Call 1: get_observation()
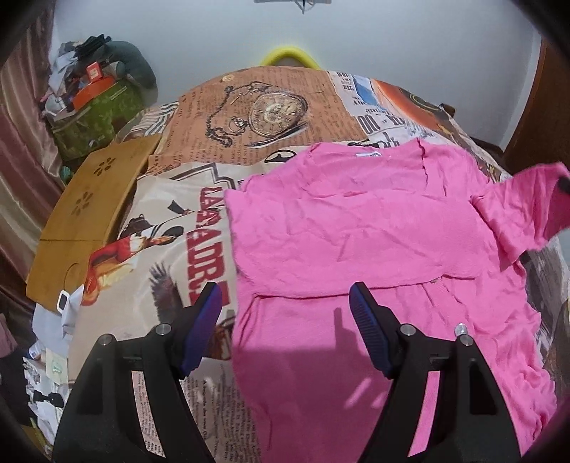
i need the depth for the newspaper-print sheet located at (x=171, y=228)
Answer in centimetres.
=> About 24.8 cm.
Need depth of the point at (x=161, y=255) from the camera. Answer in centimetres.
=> Around 19.6 cm.
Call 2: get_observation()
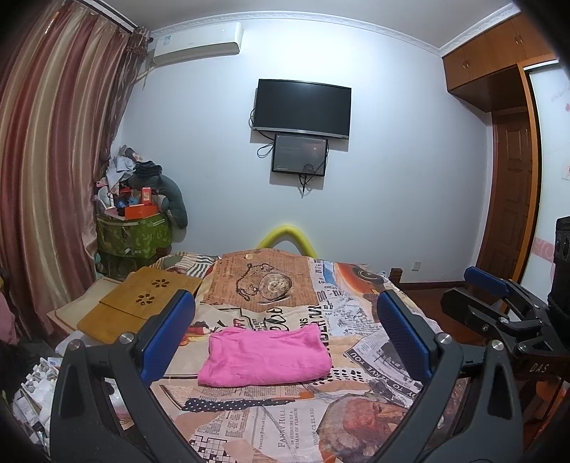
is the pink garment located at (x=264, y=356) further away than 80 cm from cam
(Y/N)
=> N
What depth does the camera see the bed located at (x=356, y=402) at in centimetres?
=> Close to 27.5 cm.
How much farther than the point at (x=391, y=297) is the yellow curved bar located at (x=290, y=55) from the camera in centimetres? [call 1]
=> by 81.3 cm
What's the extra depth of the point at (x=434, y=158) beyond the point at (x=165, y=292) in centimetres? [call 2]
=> Roughly 83.9 cm farther from the camera.
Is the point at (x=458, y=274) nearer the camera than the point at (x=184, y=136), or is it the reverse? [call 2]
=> The nearer one is the point at (x=184, y=136).
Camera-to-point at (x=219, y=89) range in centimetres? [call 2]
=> Somewhere near 147.7 cm.
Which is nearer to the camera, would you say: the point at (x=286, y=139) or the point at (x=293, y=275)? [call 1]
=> Closer: the point at (x=293, y=275)
